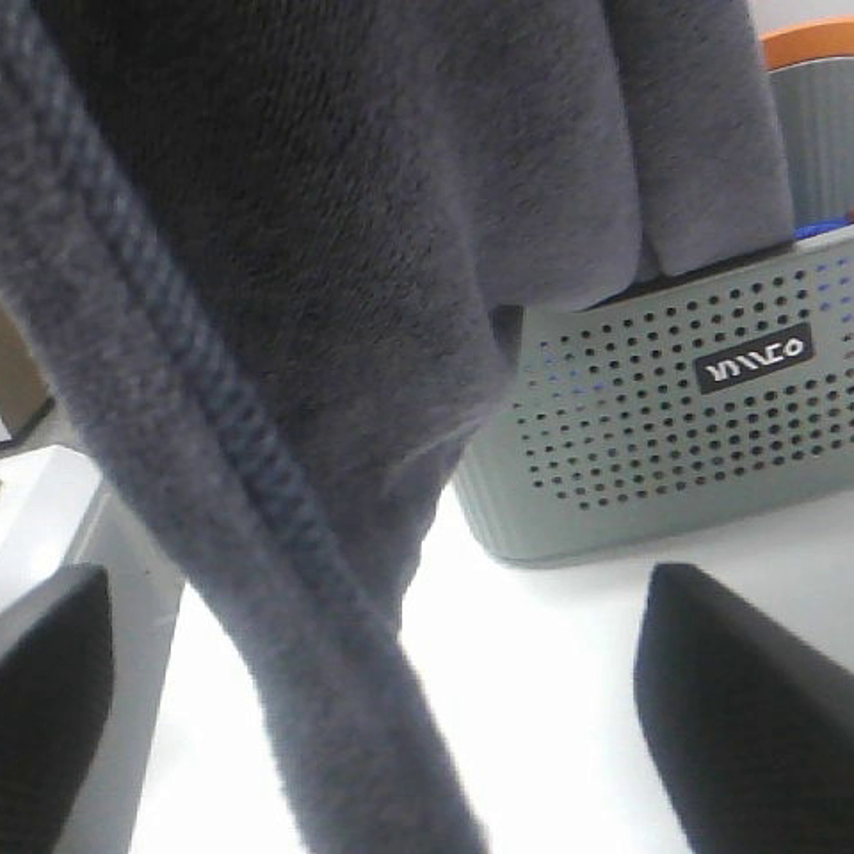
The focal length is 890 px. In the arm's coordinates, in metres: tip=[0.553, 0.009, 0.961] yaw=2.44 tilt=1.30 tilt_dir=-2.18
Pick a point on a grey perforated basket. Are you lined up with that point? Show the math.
Grey perforated basket: pixel (694, 356)
Where the gripper would land if lowered straight down: below the image
Gap right in the image ≈ 0.101 m
Gap up in the image ≈ 0.229 m
Image right, in the arm's axes = (cos(yaw), sin(yaw)) = (cos(2.44), sin(2.44)) = (-0.764, 0.645)
Image up, in the arm's axes = (-sin(yaw), cos(yaw)) = (-0.645, -0.764)
Move = gap right * image right + gap up * image up = 0.101 * (-0.764, 0.645) + 0.229 * (-0.645, -0.764) = (-0.225, -0.110) m
Goal = tip + move = (0.553, 0.009) + (-0.225, -0.110) = (0.328, -0.101) m
Length of the move = sqrt((-0.225)^2 + (-0.110)^2) = 0.250 m
Lined up (within 0.02 m)? 0.250 >= 0.02, so no
